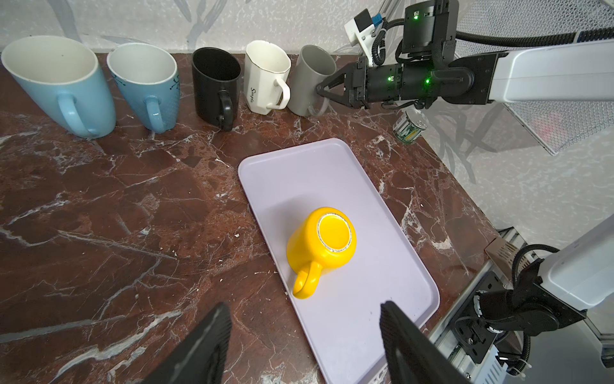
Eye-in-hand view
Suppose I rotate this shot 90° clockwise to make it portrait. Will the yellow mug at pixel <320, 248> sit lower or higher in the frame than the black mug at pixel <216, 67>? lower
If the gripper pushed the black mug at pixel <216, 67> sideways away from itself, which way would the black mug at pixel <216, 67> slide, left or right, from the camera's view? left
